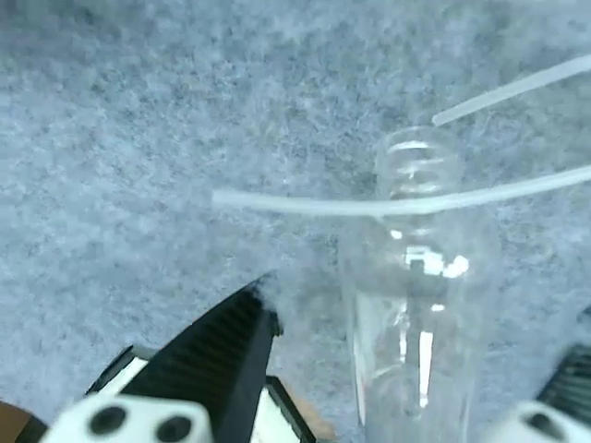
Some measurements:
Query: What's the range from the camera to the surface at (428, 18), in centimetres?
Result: ~10.5 centimetres
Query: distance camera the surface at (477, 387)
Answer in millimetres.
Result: ~173 millimetres
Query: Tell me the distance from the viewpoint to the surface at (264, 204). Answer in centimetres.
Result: ~14.1 centimetres
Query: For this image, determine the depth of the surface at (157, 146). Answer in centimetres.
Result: ~13.4 centimetres
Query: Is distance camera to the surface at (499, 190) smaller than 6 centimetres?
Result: no
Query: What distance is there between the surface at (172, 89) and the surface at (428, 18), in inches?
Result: ~2.9 inches
